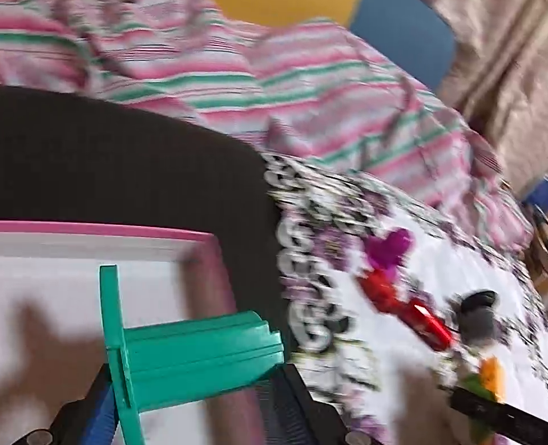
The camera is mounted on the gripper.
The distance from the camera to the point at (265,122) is 55.5 cm.
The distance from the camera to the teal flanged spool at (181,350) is 10.7 cm.
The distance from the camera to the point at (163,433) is 14.9 cm.
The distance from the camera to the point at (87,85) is 34.4 cm.
